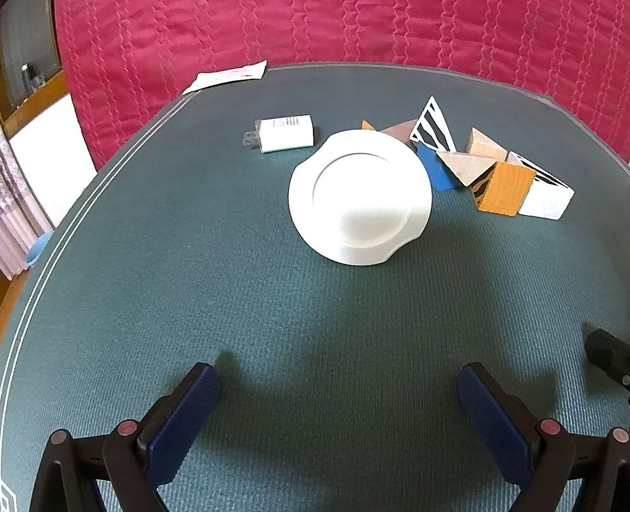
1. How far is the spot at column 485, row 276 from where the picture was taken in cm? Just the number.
13.7
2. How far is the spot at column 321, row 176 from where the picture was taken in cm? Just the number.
13.0
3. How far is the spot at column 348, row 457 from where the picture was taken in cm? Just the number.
8.8
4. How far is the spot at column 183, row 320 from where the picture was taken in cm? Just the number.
13.4
